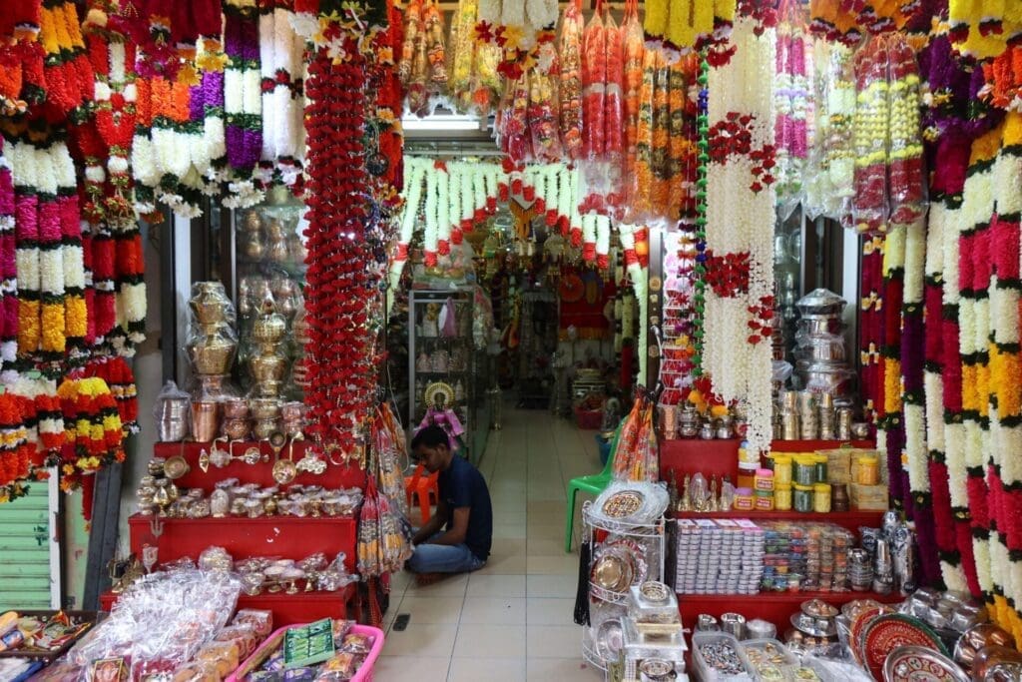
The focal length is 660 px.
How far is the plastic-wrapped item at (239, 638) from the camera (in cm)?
277.9
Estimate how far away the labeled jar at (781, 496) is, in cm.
323.8
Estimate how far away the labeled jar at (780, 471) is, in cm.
326.8
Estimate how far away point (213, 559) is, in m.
3.100
